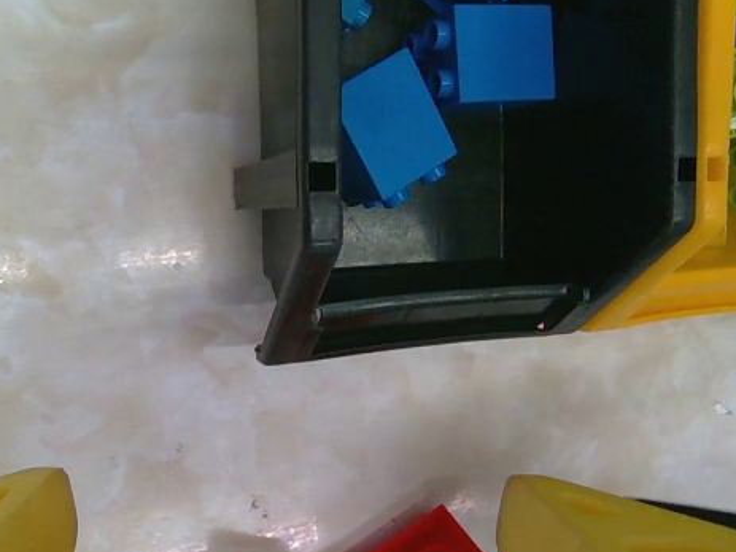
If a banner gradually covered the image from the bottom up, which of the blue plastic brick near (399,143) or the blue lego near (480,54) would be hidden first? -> the blue plastic brick
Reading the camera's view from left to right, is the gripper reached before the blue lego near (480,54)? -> yes
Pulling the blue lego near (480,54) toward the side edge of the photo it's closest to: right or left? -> right
